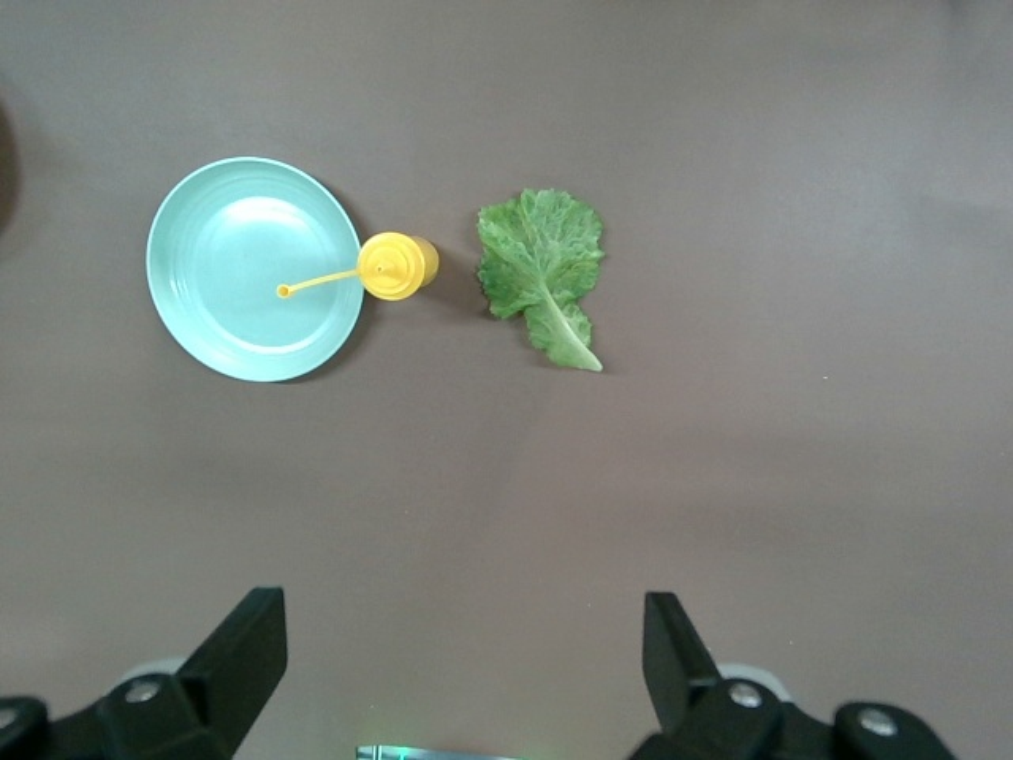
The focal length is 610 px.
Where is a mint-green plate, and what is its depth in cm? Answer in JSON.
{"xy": [239, 269], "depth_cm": 56.6}
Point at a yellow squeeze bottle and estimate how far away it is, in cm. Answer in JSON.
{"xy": [398, 263], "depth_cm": 42.0}
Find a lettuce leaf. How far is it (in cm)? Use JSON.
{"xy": [542, 269], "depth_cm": 54.5}
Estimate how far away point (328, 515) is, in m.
0.618
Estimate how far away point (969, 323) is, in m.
0.565
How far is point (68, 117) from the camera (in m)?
0.550
